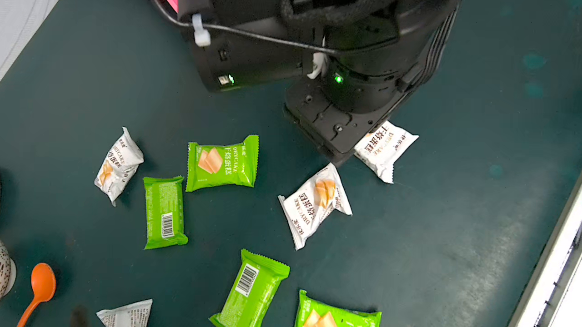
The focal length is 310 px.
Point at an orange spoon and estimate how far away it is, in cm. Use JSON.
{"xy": [41, 275], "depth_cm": 36.2}
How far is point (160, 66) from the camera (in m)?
0.419
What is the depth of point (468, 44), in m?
0.316
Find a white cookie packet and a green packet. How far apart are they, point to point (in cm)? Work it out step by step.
White cookie packet: at (384, 145), depth ≈ 29.9 cm
Green packet: at (263, 271), depth ≈ 29.7 cm
Difference across the image ≈ 16.6 cm
Depth difference = 29.9 − 29.7 = 0.2 cm
Total distance = √(difference across the image² + depth difference²) = √(16.6² + 0.2²) = 16.6 cm
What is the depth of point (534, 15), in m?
0.306
